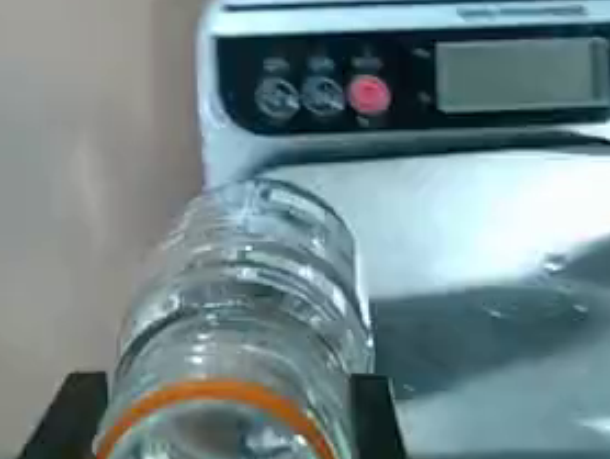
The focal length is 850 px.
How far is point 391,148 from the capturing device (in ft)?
0.887

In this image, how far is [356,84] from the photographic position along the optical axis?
0.266 meters

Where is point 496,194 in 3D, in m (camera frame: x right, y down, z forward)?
(0.061, -0.012, 0.276)

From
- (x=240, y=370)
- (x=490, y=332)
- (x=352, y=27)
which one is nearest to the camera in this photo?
(x=240, y=370)

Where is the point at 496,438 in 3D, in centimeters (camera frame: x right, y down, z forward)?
(6.3, 6.8, 29.2)

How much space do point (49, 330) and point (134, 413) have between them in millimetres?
176

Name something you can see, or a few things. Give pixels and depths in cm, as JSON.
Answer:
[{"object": "balance", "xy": [536, 280], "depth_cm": 28.3}, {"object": "bottle", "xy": [240, 326], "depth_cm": 14.5}]

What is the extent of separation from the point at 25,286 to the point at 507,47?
17.9 cm

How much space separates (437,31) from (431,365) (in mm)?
108

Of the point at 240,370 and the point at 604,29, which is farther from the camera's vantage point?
the point at 604,29

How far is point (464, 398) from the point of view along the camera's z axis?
0.946ft

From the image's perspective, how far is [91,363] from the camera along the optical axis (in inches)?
11.75

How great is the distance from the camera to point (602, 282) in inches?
11.19

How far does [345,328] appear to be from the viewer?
6.43 inches

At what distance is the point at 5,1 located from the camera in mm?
275

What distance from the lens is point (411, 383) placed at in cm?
28.6

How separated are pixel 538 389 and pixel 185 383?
0.612 feet

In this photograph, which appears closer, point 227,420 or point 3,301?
point 227,420
